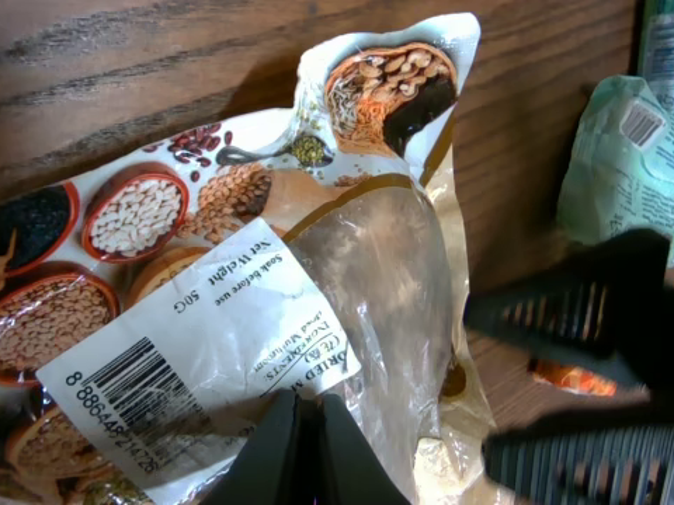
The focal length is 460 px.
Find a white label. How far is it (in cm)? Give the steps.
Location: (232, 337)
Edge pixels: (95, 445), (315, 285)
Size in pixels = √((315 - 95)² + (445 - 285)²) = 272 px
Real size ≈ 5.6 cm
Depth = focal length × real size / size in pixels = 460 × 5.6 / 272 = 9.5 cm
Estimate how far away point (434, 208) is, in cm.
14.3
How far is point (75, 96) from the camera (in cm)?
9.0
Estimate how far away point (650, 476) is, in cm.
10.9
